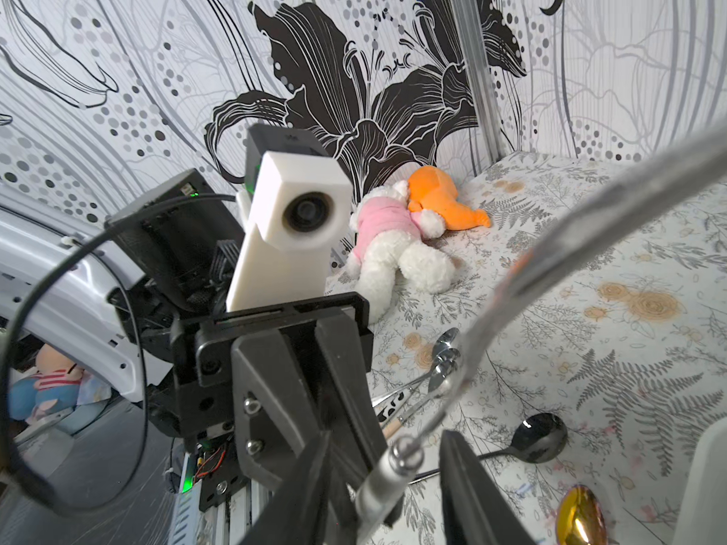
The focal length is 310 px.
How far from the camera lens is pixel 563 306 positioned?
37.2cm

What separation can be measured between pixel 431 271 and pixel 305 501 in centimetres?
42.9

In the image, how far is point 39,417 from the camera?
2.304 ft

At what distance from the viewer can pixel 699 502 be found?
167 mm

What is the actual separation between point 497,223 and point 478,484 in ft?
1.813

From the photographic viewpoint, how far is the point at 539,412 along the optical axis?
30.2cm

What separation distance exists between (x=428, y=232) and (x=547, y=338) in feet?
0.936

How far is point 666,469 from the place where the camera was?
227 mm

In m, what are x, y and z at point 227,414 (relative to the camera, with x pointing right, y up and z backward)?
(-0.065, -0.064, -0.154)

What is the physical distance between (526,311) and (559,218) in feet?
0.647

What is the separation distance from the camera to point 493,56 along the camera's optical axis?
66.9cm

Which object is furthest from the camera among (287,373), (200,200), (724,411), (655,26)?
(655,26)

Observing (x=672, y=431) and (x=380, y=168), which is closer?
(x=672, y=431)

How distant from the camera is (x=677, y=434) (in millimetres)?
238

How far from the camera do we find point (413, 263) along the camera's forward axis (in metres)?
0.501

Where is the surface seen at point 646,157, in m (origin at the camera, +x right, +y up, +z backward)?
(0.467, 0.176, -0.471)

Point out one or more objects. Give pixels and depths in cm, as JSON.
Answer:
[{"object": "black spoon", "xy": [539, 437], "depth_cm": 27.0}, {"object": "gold spoon", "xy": [579, 516], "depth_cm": 22.1}]

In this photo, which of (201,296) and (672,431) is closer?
(201,296)
